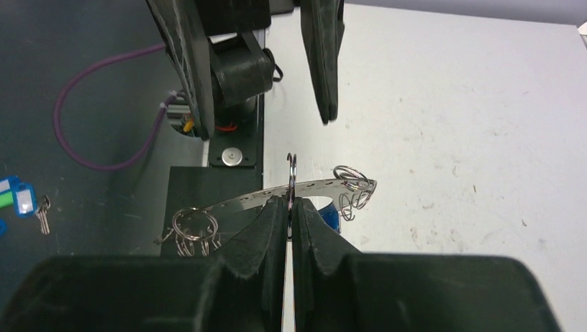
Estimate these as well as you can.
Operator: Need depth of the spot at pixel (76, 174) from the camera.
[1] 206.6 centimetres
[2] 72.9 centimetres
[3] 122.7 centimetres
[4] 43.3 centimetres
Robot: [4]
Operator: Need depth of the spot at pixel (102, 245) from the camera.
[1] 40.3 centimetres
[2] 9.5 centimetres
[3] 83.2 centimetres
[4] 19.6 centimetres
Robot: [1]
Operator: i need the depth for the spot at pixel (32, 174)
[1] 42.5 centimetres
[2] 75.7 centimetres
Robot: [1]
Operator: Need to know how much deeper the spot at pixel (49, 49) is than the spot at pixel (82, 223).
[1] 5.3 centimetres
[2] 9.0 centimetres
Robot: [2]
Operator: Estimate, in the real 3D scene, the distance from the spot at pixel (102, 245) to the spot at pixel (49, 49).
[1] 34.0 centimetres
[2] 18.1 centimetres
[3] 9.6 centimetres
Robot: [1]
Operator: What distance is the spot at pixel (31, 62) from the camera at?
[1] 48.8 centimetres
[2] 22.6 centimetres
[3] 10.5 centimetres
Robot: [1]
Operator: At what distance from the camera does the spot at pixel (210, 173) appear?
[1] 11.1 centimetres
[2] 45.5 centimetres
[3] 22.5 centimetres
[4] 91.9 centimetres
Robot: [2]
